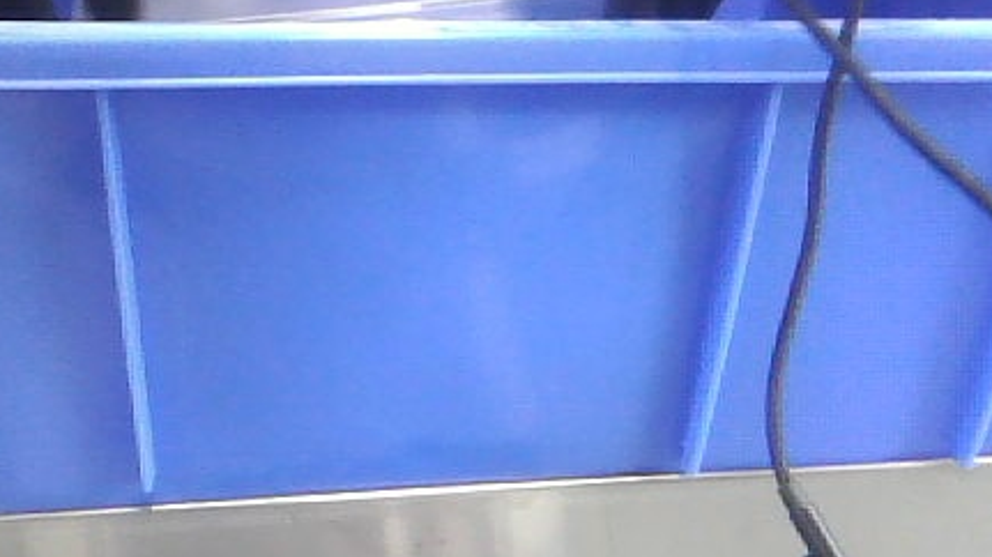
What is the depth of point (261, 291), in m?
0.359
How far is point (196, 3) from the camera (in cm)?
48.3
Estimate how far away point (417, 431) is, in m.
0.393
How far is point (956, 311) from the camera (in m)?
0.385
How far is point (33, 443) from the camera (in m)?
0.384
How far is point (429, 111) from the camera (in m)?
0.330
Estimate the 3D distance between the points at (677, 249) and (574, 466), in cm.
8.7
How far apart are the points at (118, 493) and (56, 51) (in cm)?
15.8
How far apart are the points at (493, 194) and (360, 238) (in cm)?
4.3
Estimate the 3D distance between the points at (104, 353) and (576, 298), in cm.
15.4
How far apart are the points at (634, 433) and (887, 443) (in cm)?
9.6
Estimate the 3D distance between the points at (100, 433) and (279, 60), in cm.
14.5
